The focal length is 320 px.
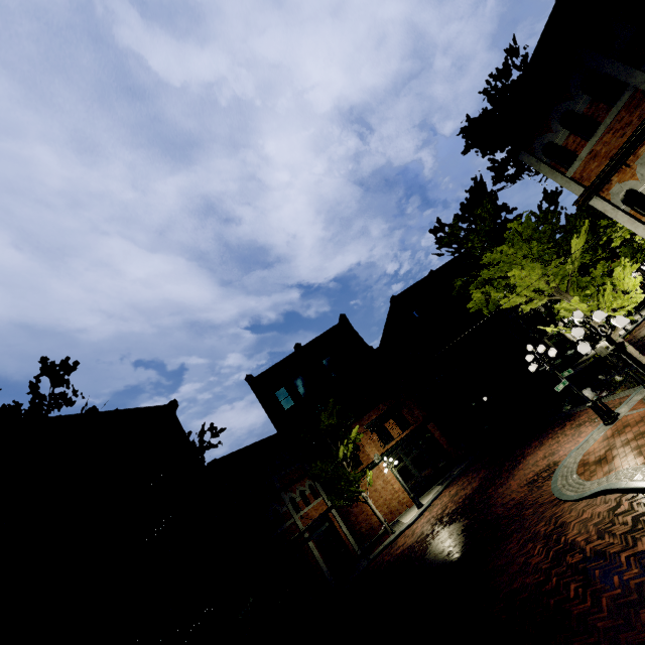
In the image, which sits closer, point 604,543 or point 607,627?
point 607,627

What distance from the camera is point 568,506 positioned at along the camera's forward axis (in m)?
9.05

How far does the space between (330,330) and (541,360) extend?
1871 cm

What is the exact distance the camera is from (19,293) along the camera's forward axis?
78000mm

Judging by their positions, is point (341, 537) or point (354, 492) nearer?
point (354, 492)

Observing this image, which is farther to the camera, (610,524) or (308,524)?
(308,524)

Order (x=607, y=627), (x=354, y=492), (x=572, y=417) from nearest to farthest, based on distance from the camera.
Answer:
(x=607, y=627)
(x=572, y=417)
(x=354, y=492)

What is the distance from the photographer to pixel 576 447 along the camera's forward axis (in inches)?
473

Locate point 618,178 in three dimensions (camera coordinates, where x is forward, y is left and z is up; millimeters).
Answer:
(9523, -8735, 4241)

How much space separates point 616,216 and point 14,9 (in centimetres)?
12803

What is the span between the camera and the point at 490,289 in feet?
44.7

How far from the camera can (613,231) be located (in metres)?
16.2

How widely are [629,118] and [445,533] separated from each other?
52.2 ft

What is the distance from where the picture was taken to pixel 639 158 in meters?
8.86

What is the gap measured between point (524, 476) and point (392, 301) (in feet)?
66.2

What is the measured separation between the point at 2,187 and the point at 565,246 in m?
112

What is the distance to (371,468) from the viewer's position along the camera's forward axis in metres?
24.5

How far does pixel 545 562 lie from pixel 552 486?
391 centimetres

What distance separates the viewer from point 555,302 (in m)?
24.6

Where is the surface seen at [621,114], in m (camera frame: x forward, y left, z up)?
(8.71, -8.07, 5.62)

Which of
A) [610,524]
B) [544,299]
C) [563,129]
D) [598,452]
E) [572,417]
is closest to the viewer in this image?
[610,524]

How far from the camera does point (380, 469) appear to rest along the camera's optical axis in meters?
24.6

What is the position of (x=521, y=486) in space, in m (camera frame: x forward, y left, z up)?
(12.79, -7.89, -6.49)
